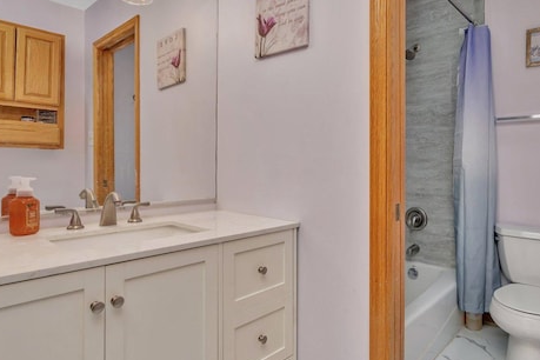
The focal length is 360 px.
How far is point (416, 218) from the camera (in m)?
2.406
